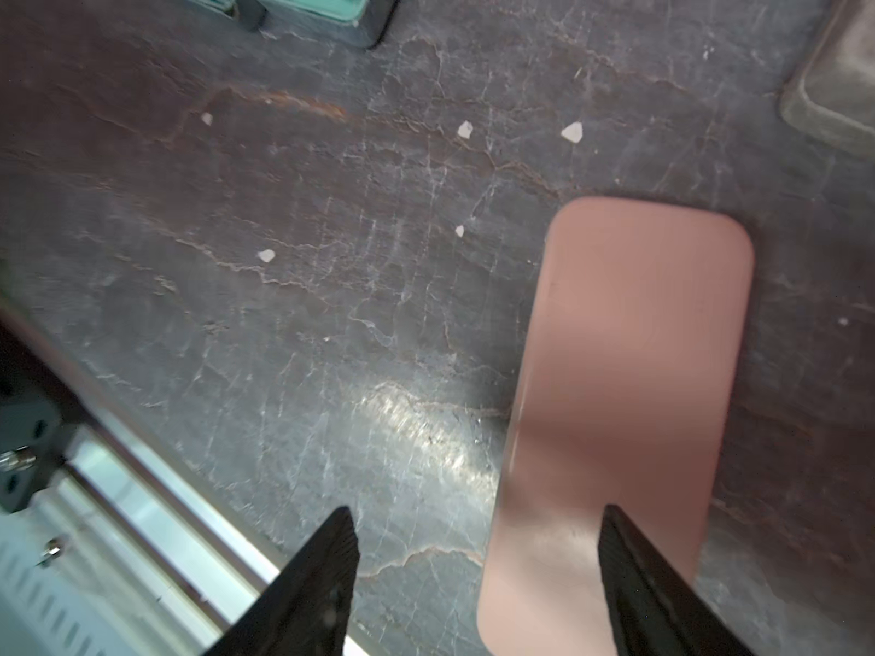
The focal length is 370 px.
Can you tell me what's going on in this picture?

Two dark gripper fingers reach over a dark, marbled surface with a pinkish rounded slab on it, a metal rail at the lower left, and parts of teal and grey objects along the top edge.

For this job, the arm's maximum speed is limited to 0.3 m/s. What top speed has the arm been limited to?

0.3 m/s

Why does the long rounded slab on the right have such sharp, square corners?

Its corners are actually rounded, not sharp or square.

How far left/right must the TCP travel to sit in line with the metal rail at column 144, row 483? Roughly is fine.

18 cm to the left.

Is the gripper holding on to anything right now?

No, the gripper's two dark fingers are open with nothing held between them.

